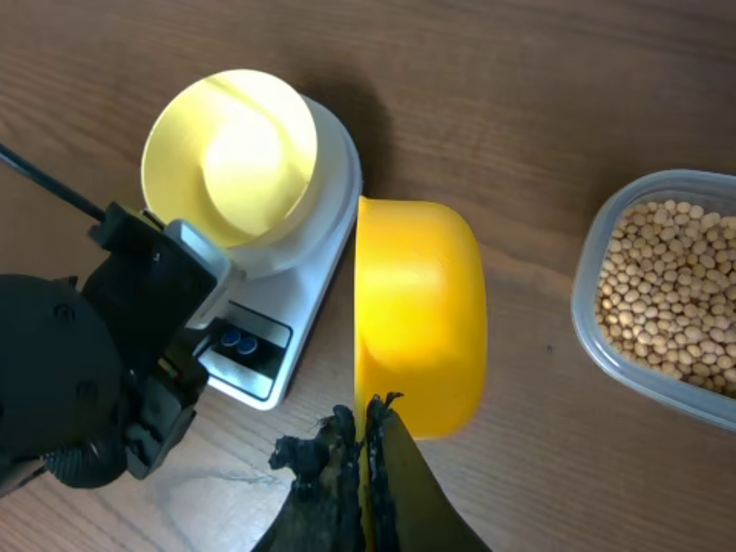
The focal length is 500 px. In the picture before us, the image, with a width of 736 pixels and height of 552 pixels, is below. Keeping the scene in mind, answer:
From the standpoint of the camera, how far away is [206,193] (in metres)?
0.35

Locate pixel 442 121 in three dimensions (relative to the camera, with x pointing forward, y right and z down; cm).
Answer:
(37.3, 5.5, -11.5)

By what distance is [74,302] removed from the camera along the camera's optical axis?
16.3 centimetres

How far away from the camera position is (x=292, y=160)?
341mm

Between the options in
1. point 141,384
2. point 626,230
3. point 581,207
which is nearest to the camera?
point 141,384

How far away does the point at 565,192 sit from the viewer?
1.132ft

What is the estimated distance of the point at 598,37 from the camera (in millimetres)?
362

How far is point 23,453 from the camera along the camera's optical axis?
139 mm

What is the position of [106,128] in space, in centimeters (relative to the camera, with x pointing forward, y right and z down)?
(43.4, -23.5, -13.3)

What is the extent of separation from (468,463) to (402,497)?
0.923 ft

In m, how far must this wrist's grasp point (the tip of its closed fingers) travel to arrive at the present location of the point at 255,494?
0.29

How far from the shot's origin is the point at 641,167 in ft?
1.11

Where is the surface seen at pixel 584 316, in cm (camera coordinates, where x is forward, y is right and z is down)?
(26.0, 11.1, 2.1)

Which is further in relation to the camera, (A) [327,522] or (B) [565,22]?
(B) [565,22]

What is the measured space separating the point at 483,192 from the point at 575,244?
0.07 m

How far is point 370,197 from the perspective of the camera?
37.1cm

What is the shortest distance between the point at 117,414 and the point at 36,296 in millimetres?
105

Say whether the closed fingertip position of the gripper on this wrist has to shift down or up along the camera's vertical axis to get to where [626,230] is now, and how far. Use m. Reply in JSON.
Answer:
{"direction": "up", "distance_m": 0.059}

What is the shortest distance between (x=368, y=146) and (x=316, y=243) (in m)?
0.09

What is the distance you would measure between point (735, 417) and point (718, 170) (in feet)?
0.55

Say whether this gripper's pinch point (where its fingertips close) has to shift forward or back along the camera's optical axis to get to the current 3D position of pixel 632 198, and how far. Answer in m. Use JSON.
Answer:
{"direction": "forward", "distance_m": 0.173}

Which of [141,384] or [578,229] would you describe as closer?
[141,384]

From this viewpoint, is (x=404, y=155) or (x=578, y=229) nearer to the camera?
(x=578, y=229)

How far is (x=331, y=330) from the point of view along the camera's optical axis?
1.174 ft

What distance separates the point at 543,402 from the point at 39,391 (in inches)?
11.01

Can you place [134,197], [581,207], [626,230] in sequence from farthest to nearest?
[134,197] > [581,207] > [626,230]

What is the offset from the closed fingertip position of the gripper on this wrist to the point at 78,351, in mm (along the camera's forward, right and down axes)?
(62, -89, -10)
